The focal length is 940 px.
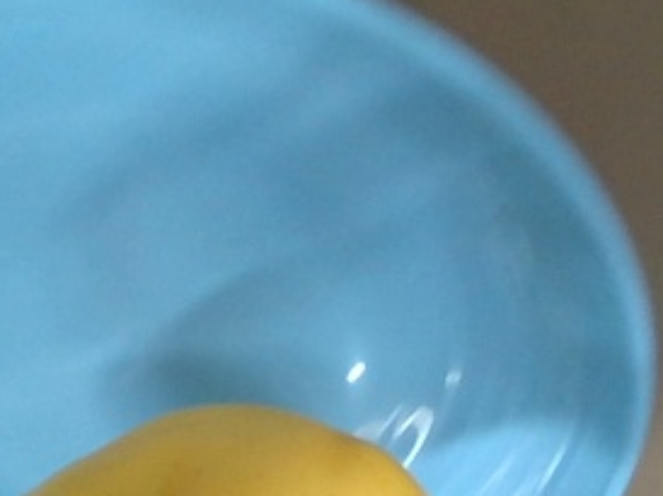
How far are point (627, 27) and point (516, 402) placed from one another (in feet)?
0.247

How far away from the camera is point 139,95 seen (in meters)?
0.155

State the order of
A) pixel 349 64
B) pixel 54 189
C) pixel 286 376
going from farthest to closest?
pixel 286 376 > pixel 54 189 > pixel 349 64

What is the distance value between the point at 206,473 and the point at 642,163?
0.094 m

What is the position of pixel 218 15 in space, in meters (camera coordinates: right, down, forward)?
(-0.017, -0.035, 0.142)

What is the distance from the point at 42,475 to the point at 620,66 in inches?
5.90

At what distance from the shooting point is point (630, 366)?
17.4 cm

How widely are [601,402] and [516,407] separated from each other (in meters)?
0.016

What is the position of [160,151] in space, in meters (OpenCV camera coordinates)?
(-0.030, -0.017, 0.162)

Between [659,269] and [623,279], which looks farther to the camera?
[659,269]

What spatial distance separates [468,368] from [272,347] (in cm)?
3.9

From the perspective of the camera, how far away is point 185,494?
0.138 metres

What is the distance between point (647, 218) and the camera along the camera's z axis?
17.8 centimetres

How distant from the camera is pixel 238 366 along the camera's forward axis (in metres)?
0.190

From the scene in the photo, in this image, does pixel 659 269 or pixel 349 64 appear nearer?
pixel 349 64

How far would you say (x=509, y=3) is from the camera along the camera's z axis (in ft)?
0.504

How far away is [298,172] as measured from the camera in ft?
0.533

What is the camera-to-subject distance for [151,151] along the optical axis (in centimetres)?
16.2

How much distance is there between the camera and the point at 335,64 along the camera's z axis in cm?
14.5

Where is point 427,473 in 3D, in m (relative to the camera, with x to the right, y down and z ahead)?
(0.021, 0.049, 0.204)

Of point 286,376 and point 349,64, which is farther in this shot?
point 286,376

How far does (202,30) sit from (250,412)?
6.1 cm

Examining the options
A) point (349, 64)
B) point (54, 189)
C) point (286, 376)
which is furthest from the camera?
point (286, 376)
